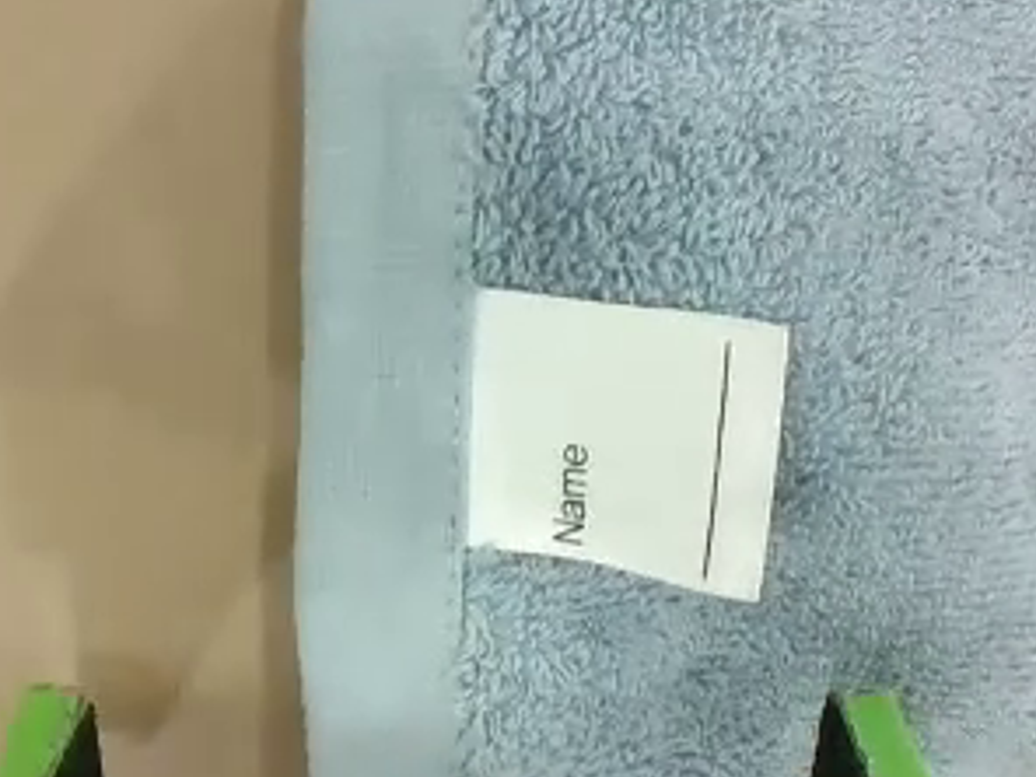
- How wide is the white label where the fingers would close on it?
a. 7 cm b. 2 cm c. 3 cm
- c
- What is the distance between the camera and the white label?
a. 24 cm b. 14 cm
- b
